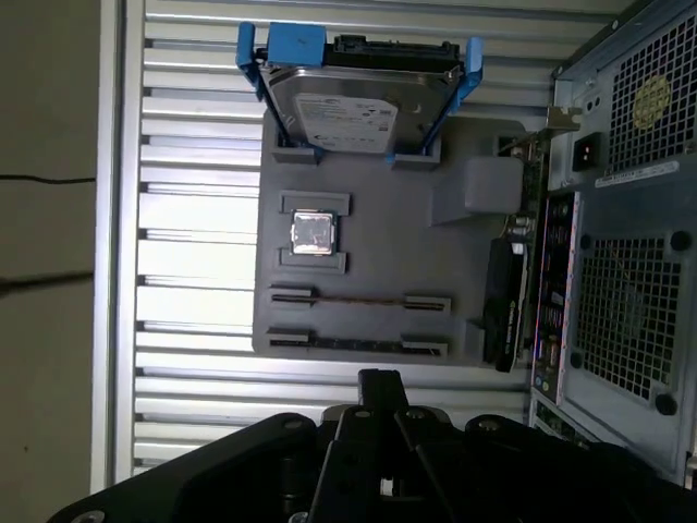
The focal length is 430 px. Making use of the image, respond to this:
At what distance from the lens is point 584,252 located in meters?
0.295

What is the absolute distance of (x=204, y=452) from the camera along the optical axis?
0.095 meters

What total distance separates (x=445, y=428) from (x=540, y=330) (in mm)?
273

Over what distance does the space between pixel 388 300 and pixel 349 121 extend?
5.89 inches

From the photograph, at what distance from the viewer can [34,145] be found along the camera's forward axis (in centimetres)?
115.1

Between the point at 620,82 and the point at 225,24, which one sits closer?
the point at 620,82

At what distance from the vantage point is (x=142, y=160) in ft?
1.176

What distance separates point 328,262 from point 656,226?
0.217m

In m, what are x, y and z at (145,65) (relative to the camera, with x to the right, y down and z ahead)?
(-0.170, -0.167, 0.355)

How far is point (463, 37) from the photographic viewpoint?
1.162ft

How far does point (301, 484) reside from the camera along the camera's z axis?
10.4 cm

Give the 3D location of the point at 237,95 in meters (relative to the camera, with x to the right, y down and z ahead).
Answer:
(-0.093, -0.142, 0.356)

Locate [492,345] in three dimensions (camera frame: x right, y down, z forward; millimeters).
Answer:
(102, 56, 306)

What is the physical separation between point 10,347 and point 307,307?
1.222 meters

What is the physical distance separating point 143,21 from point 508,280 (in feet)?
1.165

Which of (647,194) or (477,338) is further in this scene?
(477,338)

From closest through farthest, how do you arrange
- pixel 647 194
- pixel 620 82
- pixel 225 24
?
pixel 647 194 → pixel 620 82 → pixel 225 24

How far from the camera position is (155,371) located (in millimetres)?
367

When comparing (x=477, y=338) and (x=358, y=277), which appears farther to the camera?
(x=358, y=277)

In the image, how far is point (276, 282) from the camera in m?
0.352

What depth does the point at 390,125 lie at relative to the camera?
27.2cm

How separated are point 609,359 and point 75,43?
1.407 meters

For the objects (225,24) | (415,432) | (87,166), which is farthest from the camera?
(87,166)
